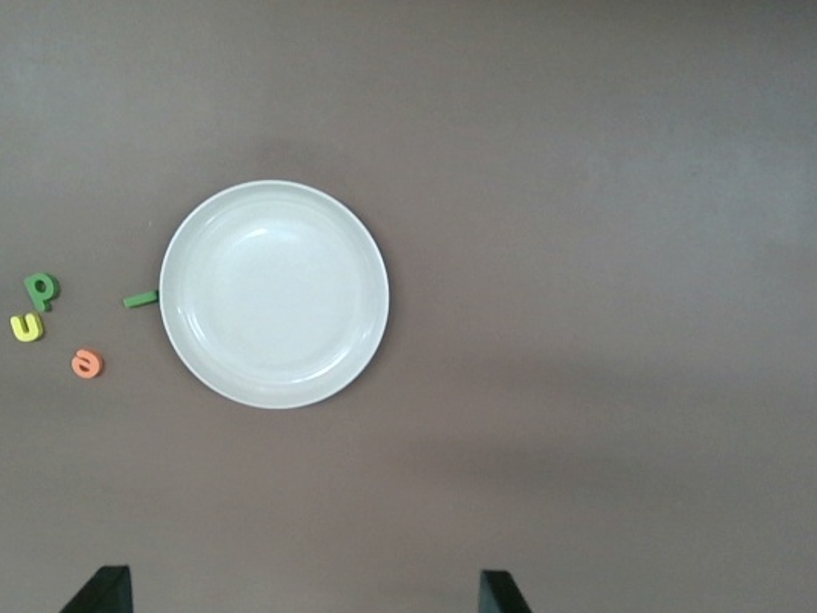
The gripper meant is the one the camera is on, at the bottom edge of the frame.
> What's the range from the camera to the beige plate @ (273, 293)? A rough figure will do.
roughly 0.53 metres
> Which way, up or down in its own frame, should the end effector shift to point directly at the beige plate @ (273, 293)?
up
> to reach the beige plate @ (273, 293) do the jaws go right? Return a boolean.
false
